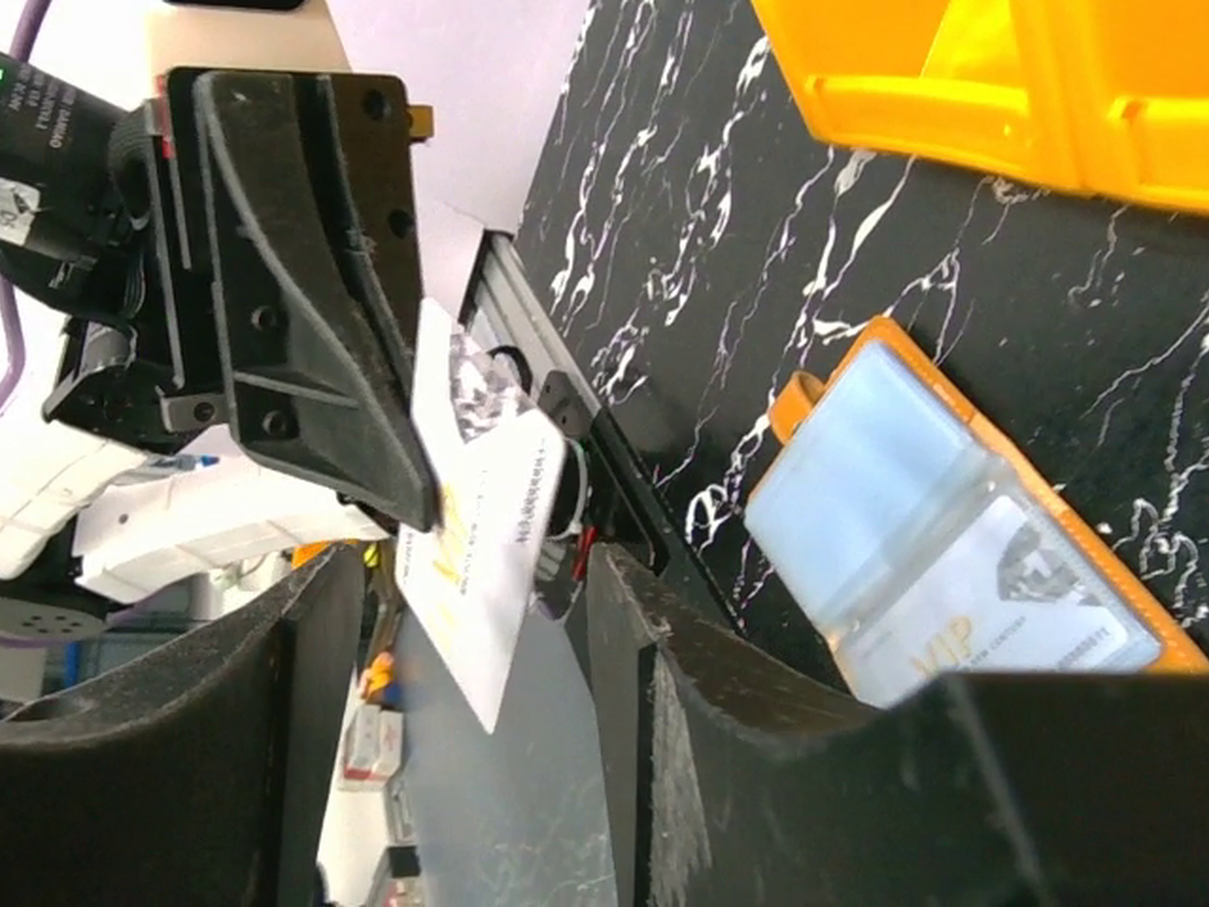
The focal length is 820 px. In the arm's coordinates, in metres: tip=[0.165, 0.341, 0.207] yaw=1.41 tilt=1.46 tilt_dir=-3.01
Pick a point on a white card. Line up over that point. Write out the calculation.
White card: pixel (490, 439)
Spot straight below the gripper: (526, 564)
Gap right in the picture ≈ 0.002 m
Gap up in the picture ≈ 0.023 m
Picture right, in the arm's axes = (cos(yaw), sin(yaw)) = (cos(1.41), sin(1.41)) = (0.160, 0.987)
Picture up, in the arm's axes = (-sin(yaw), cos(yaw)) = (-0.987, 0.160)
Move = gap right × picture right + gap up × picture up = 0.002 × (0.160, 0.987) + 0.023 × (-0.987, 0.160) = (-0.022, 0.006) m
Goal = tip + move = (0.165, 0.341) + (-0.022, 0.006) = (0.143, 0.347) m
Length of the move = √((-0.022)² + 0.006²) = 0.023 m
Lined up to begin with (within 0.02 m)? 0.023 ≥ 0.02, so no
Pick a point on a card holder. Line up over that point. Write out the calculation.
Card holder: pixel (947, 571)
Spot straight below the gripper: (526, 564)
Gap right in the picture ≈ -0.048 m, after correcting for the viewing angle (in raw pixels, the point is right of the landing spot)
Gap up in the picture ≈ 0.025 m
Picture right, in the arm's axes = (cos(yaw), sin(yaw)) = (cos(1.41), sin(1.41)) = (0.160, 0.987)
Picture up, in the arm's axes = (-sin(yaw), cos(yaw)) = (-0.987, 0.160)
Move = gap right × picture right + gap up × picture up = -0.048 × (0.160, 0.987) + 0.025 × (-0.987, 0.160) = (-0.032, -0.043) m
Goal = tip + move = (0.165, 0.341) + (-0.032, -0.043) = (0.133, 0.298) m
Length of the move = √((-0.032)² + (-0.043)²) = 0.054 m
Lined up to begin with (within 0.02 m)? 0.054 ≥ 0.02, so no
